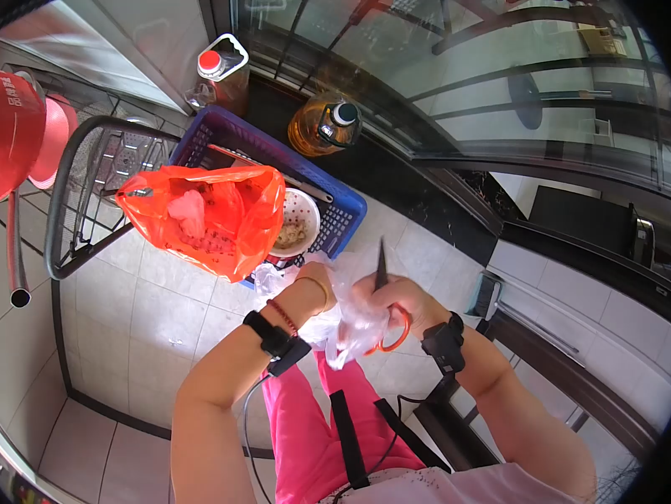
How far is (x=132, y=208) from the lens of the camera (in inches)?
12.25

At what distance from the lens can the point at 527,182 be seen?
118.9 cm

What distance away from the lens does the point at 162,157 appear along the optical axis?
0.576 meters

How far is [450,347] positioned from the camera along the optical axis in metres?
0.275

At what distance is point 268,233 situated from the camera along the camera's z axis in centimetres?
47.9

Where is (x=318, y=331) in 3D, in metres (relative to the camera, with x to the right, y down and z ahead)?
(-0.025, 0.123, 0.389)

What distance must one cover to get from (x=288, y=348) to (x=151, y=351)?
0.900 meters

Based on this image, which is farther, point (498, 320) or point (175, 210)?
point (498, 320)

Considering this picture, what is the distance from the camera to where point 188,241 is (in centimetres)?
56.9

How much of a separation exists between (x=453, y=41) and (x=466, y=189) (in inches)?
27.01

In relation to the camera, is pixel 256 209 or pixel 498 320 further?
pixel 498 320

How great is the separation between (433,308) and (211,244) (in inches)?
21.26

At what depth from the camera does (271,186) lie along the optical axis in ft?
1.525

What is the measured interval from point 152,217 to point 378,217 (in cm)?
76.9

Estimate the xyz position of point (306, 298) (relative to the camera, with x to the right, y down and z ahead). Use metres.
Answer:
(-0.039, 0.062, 0.342)

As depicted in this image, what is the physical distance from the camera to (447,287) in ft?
3.989

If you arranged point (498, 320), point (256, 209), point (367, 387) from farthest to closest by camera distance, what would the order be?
1. point (498, 320)
2. point (367, 387)
3. point (256, 209)

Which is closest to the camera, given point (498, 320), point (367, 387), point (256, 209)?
point (256, 209)

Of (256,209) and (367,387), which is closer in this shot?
(256,209)

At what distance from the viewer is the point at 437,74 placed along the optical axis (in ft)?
2.691

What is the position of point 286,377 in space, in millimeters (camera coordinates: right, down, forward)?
(-111, 299, 554)

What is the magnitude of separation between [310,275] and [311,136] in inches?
17.43

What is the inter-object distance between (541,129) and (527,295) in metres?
1.049
